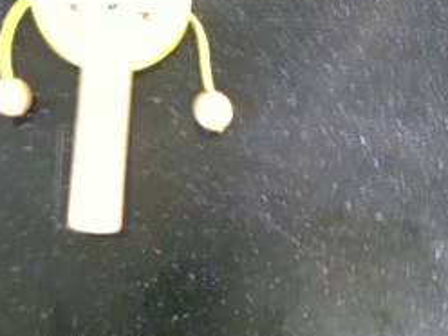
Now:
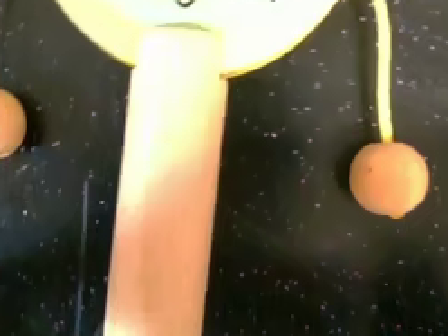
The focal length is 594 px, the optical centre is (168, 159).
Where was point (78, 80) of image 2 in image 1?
[56, 79]
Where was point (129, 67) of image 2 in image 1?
[82, 71]
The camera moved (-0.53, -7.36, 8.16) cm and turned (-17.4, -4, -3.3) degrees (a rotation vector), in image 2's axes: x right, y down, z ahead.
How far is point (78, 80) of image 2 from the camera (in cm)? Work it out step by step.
Match in image 1: (56, 79)
Lens distortion: small
Without the rotation = (56, 79) rotated by (17.4, 4, 3.3) degrees = (101, -123)
Parallax in y = -123 - 80 = -203 px
Pixels from centre = -123 - 159 = -282 px
Depth = (focal length * move down - pixels from centre * move ahead) / parallax = (594 * (-7.36) - (-282) * 8.16) / (-203) = (-4371.84 - (-2301.12)) / (-203) = -2070.72 / (-203) = 10.2 cm
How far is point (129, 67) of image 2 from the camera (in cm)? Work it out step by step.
Match in image 1: (82, 71)
Lens distortion: small
Without the rotation = (82, 71) rotated by (17.4, 4, 3.3) degrees = (129, -131)
Parallax in y = -131 - 67 = -198 px
Pixels from centre = -131 - 159 = -290 px
Depth = (focal length * move down - pixels from centre * move ahead) / parallax = (594 * (-7.36) - (-290) * 8.16) / (-198) = (-4371.84 - (-2366.4)) / (-198) = -2005.44 / (-198) = 10.1 cm
